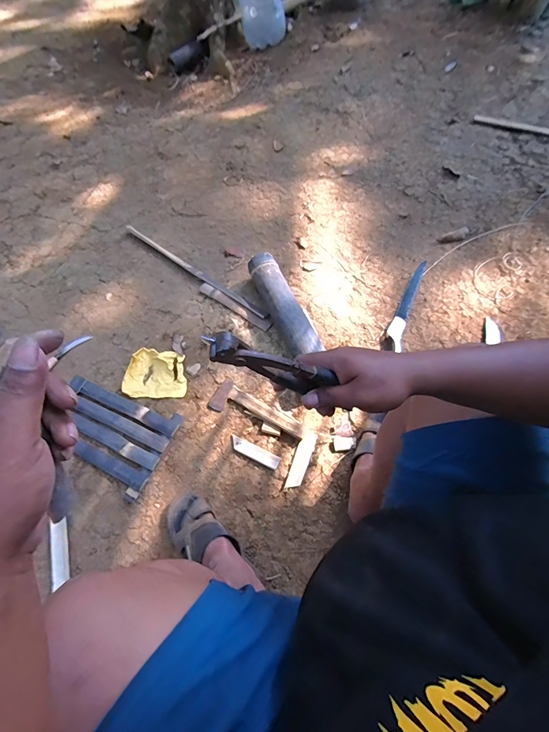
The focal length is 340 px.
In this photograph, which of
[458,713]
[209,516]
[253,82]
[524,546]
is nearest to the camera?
[458,713]

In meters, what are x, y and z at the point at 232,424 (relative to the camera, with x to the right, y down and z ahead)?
(-0.114, 0.157, 0.906)

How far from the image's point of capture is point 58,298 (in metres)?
1.136

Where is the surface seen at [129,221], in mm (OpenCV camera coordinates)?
(-574, -569, 1336)

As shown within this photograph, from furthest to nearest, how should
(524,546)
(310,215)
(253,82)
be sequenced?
(253,82)
(310,215)
(524,546)

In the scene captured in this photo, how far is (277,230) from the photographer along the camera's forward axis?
1.260 meters

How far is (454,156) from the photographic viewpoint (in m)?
1.487

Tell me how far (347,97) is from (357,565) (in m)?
2.132

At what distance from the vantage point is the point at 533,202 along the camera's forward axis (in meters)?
1.308

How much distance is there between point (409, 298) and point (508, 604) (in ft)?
3.292

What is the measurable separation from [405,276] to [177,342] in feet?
2.550

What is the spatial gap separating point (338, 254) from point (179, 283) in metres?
0.561

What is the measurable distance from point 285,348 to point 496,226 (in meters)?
0.945

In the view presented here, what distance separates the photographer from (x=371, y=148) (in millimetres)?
1505

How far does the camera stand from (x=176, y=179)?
144.5cm

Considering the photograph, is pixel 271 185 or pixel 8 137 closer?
pixel 271 185

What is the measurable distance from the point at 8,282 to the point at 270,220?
962mm

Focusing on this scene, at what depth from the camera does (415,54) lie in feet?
6.755

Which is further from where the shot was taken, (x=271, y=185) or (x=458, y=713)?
(x=271, y=185)

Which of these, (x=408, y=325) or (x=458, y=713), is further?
(x=408, y=325)

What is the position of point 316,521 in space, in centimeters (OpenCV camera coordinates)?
(9.8, 35.8, 78.1)

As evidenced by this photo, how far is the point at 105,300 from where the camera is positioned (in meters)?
1.119

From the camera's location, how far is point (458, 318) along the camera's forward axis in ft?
3.422
